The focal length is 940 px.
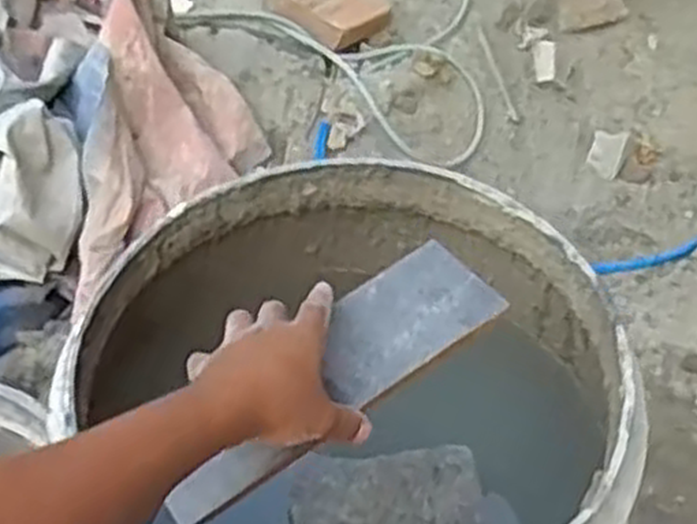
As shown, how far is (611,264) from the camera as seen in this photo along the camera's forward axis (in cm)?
208.1

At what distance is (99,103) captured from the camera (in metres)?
1.798

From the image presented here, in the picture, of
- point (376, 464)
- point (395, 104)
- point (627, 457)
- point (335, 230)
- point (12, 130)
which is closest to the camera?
point (627, 457)

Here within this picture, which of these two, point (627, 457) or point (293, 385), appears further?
point (627, 457)

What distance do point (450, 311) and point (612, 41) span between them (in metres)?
2.069

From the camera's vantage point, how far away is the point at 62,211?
5.636 feet

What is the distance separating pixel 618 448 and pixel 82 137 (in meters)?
1.381

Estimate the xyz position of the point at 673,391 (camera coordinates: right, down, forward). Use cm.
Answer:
(65.6, 26.2, 186.3)

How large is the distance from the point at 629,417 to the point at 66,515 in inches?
15.75

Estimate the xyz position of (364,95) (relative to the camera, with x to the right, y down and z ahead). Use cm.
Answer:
(3.8, -37.5, 211.7)

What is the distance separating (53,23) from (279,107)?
61.7cm

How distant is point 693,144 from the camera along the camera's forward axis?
2466mm

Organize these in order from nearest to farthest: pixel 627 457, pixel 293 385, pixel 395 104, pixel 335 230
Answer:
pixel 293 385, pixel 627 457, pixel 335 230, pixel 395 104

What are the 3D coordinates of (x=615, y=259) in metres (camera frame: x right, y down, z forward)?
(0.609, -0.006, 2.107)

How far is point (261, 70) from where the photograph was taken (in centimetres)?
213.8

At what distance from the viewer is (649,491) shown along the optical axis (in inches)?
67.16

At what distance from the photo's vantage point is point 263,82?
83.02 inches

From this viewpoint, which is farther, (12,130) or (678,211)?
(678,211)

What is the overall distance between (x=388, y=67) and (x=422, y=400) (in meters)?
1.434

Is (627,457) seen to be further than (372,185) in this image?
No

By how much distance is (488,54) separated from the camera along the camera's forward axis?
89.28 inches

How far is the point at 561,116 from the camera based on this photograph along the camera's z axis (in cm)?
230.1
